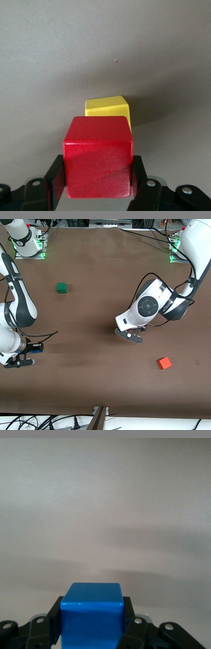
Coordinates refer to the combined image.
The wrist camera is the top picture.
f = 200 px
depth to the yellow cube @ [107, 110]	8.6 inches
the deep red block @ [97, 156]–the yellow cube @ [107, 110] distance	3.1 inches
the deep red block @ [97, 156] width	2.0 inches
